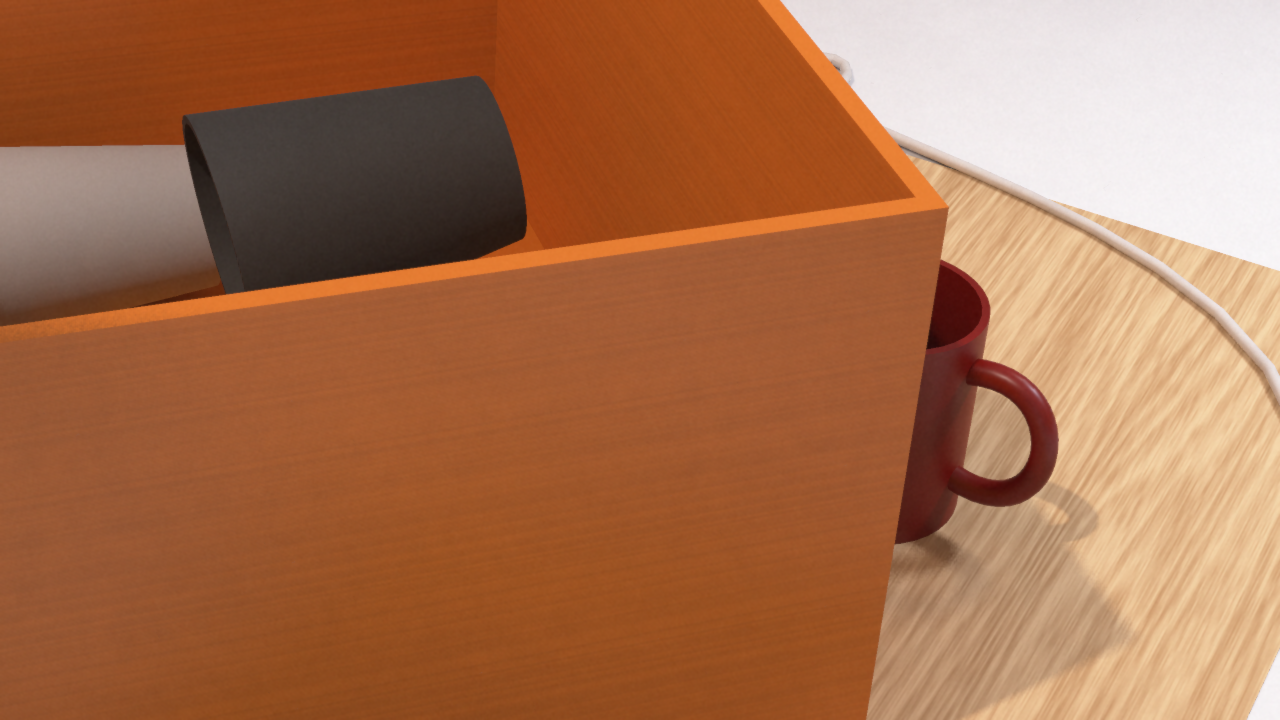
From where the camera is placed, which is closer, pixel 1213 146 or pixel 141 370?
pixel 141 370

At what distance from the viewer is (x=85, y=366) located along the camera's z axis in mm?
643

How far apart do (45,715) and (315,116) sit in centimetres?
24.6

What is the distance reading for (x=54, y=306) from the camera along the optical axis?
964 mm

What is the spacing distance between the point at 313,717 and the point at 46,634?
8.9 cm

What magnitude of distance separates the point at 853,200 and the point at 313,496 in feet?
0.610

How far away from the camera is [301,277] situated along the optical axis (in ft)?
2.789

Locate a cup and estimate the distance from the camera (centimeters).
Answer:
[355,183], 85.2 centimeters

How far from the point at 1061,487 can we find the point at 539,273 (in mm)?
356

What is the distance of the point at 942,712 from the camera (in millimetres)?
863

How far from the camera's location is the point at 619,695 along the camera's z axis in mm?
780

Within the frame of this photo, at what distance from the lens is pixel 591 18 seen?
96.6 cm

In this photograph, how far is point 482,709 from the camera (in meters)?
0.763

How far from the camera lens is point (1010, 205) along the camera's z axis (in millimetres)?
1132

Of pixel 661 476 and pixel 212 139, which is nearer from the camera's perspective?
pixel 661 476

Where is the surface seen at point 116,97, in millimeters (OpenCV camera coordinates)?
(-217, -109, 1049)

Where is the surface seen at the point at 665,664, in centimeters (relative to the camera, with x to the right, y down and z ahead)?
(0.8, 9.4, 77.9)

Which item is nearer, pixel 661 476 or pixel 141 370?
pixel 141 370
